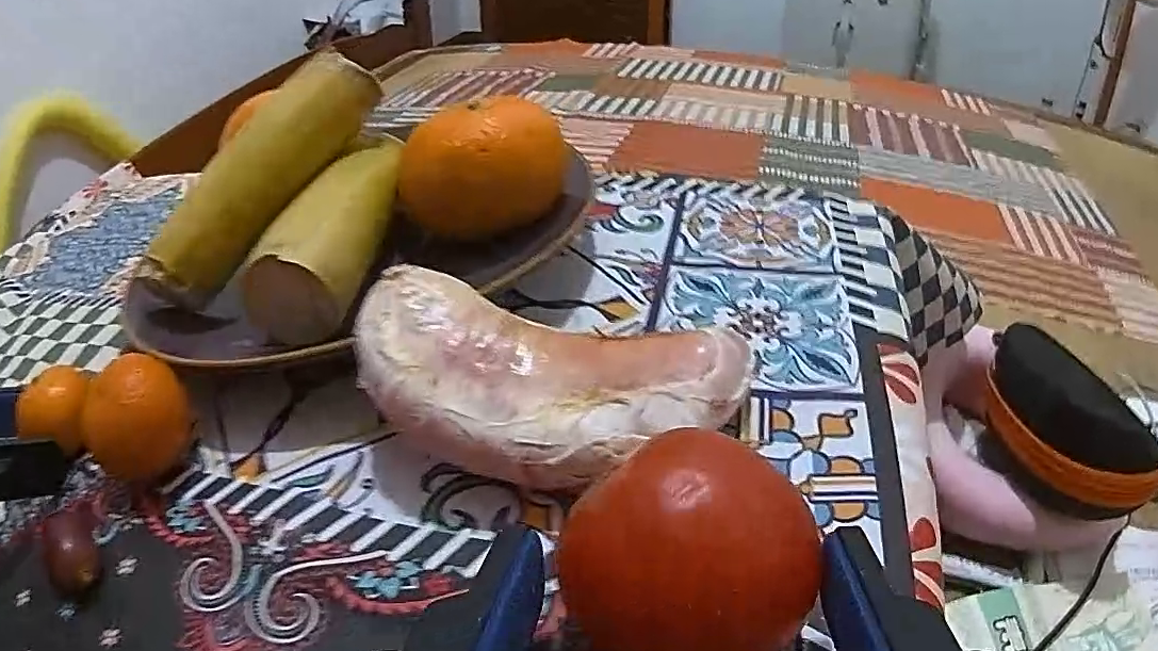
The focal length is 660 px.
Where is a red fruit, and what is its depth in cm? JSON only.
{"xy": [692, 554], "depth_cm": 9.6}
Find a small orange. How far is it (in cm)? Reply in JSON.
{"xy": [136, 424], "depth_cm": 13.4}
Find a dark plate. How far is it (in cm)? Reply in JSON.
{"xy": [213, 338], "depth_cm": 18.4}
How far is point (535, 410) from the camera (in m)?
0.150
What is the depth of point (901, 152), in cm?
84.7
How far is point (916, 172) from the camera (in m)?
0.803
